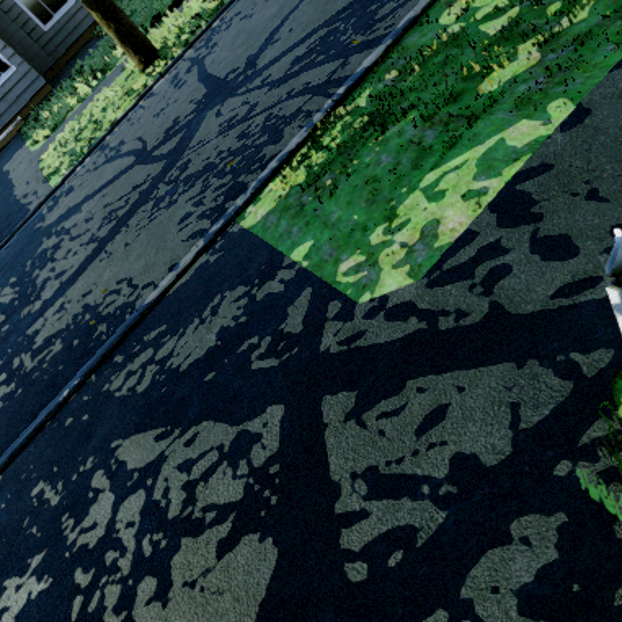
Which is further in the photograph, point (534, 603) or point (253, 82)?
point (253, 82)

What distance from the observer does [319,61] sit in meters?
6.37

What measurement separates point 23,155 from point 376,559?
1575cm

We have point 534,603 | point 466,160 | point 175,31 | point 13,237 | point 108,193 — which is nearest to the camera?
point 534,603

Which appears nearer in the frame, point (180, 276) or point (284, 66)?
point (180, 276)

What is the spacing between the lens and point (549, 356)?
210 centimetres

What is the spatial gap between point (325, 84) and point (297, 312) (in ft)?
11.1

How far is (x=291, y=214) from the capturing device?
4518 millimetres

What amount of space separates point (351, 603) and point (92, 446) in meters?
2.90

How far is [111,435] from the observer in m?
4.14

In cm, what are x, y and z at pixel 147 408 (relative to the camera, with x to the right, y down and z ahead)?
(-118, 75, 402)

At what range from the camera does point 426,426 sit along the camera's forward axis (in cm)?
229

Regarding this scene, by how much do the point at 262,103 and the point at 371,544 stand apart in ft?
19.0

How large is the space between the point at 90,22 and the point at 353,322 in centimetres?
2234

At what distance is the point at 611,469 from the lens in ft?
5.45

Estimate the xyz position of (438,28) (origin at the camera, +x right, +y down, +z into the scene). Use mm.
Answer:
(1183, -2500, 4930)

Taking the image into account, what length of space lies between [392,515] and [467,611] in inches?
20.5

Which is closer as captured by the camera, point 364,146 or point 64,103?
point 364,146

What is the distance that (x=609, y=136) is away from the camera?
2651mm

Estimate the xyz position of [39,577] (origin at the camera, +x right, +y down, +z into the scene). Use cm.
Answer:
(-178, 179, 356)

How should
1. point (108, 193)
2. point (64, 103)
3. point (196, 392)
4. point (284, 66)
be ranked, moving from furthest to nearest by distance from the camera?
point (64, 103)
point (108, 193)
point (284, 66)
point (196, 392)

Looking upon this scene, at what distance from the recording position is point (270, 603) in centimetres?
225

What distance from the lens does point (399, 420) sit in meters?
2.41
